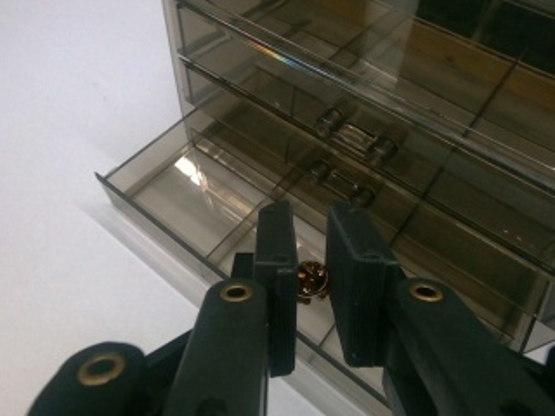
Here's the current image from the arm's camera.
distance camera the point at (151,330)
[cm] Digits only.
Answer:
18.8
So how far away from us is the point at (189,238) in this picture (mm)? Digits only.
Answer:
217
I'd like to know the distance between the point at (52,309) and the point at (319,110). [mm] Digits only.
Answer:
166
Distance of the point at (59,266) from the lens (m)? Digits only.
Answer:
0.203
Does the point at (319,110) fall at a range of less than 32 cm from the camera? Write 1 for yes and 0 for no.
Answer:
1
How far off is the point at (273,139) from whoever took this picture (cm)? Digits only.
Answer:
20.1
